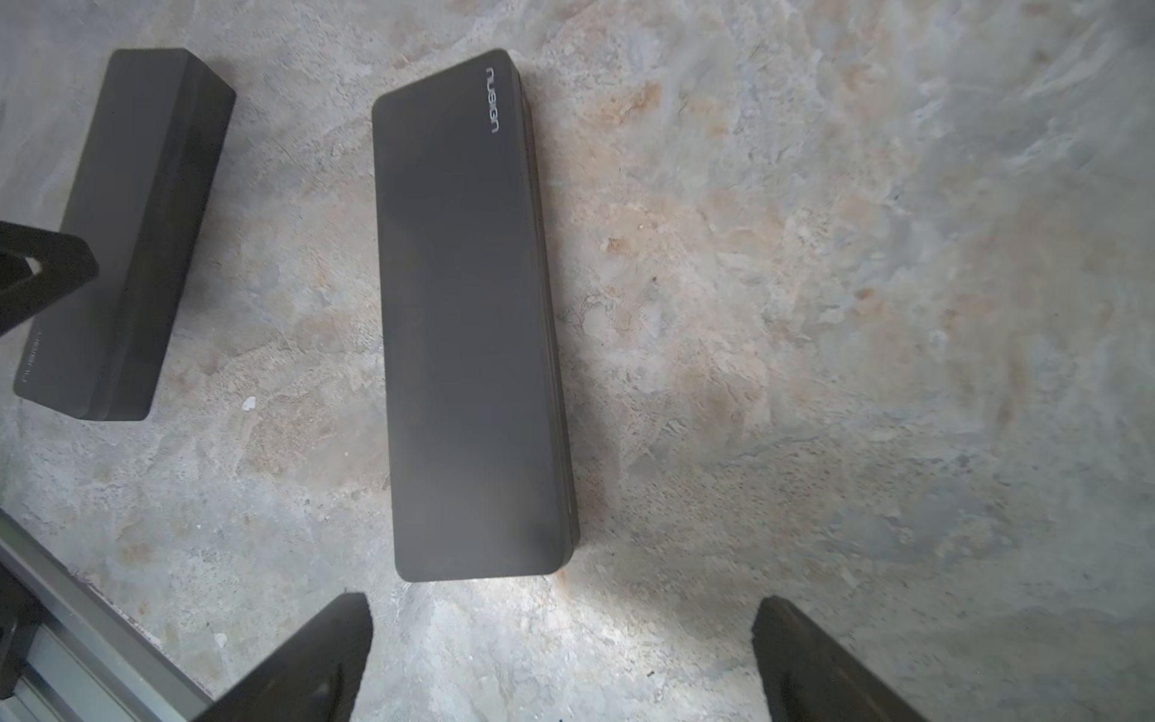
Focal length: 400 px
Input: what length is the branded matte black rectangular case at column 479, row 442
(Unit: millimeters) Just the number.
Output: 200
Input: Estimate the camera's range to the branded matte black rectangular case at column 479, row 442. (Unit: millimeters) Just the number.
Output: 159
